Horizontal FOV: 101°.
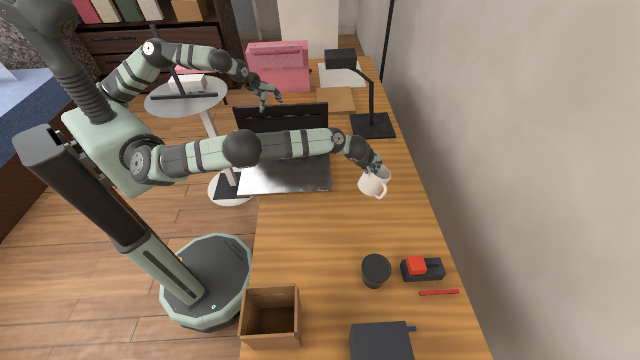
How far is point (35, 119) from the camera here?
2216 mm

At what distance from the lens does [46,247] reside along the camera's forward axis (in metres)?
1.894

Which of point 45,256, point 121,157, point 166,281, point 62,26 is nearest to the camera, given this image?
point 62,26

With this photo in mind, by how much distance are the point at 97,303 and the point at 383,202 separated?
1.832 metres

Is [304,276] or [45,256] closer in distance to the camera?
[304,276]

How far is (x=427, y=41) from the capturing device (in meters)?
1.770

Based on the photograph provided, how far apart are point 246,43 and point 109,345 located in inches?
164.41

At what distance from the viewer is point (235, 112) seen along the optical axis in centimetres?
116.8

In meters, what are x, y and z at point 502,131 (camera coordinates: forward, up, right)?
(1.111, 0.203, 0.765)

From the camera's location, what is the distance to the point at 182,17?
104.96 inches

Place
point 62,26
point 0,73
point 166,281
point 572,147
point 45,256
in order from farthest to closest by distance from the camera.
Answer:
1. point 0,73
2. point 45,256
3. point 166,281
4. point 572,147
5. point 62,26

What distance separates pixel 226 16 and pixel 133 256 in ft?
9.420

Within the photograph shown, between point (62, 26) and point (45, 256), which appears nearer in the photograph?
point (62, 26)

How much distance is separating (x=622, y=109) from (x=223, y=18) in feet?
10.403

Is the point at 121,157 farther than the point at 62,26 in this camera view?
Yes

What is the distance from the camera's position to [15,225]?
2028 mm

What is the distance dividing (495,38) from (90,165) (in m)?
1.545

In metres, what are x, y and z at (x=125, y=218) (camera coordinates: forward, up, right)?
(0.867, -0.126, -0.636)

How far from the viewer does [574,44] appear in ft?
2.588

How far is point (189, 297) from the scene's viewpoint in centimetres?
130.2

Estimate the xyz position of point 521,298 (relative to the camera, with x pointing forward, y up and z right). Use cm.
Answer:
(105.7, -47.2, 80.3)

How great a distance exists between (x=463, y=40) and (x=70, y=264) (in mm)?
2786

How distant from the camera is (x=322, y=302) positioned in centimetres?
85.9
